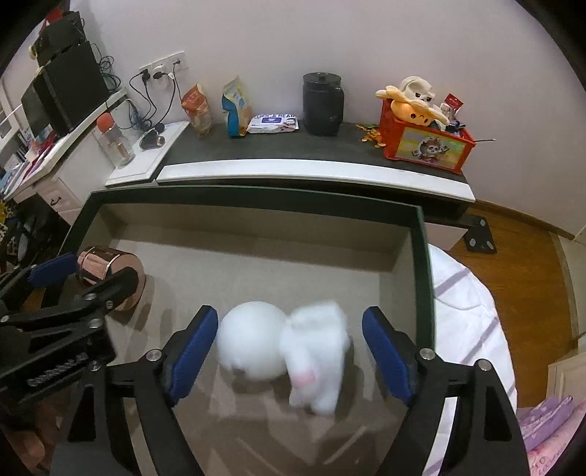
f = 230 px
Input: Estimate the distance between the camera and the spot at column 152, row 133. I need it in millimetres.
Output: about 756 mm
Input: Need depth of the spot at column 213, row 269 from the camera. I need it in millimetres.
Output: about 167 mm
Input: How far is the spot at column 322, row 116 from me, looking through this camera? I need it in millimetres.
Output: about 671 mm
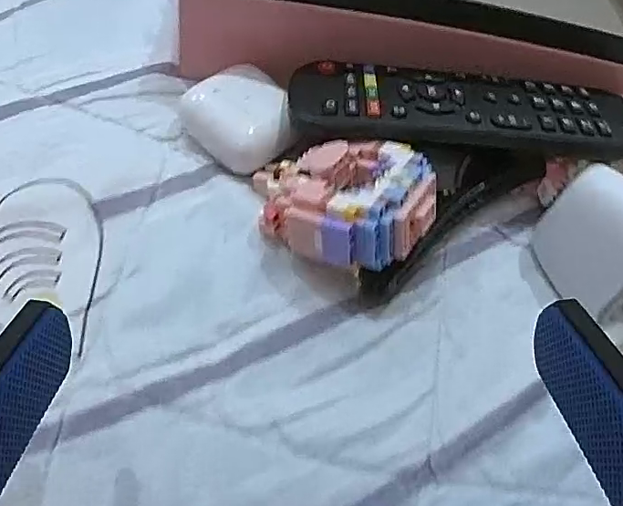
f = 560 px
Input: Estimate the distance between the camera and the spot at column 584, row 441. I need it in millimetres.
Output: about 91 mm
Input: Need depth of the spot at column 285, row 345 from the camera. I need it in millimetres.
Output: about 176 mm
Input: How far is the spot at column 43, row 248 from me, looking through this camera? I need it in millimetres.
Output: about 175 mm
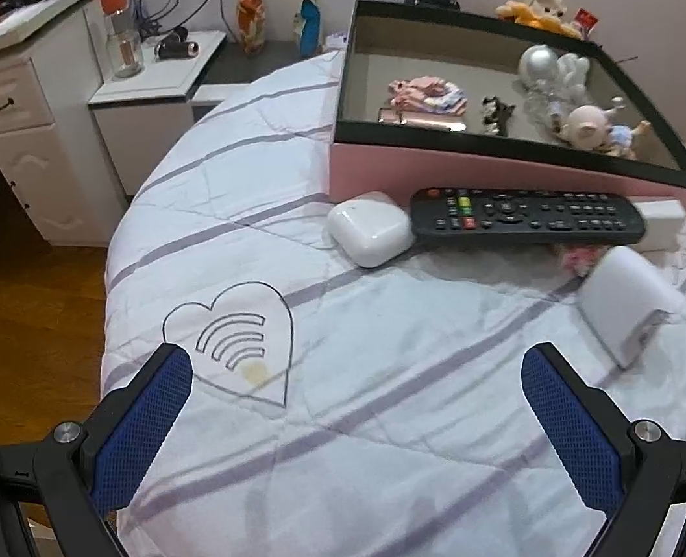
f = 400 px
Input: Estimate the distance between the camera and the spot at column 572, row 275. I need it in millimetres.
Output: about 219 mm
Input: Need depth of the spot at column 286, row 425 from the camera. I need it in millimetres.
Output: about 165 mm
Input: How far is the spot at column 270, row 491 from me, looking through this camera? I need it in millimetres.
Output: about 148 mm
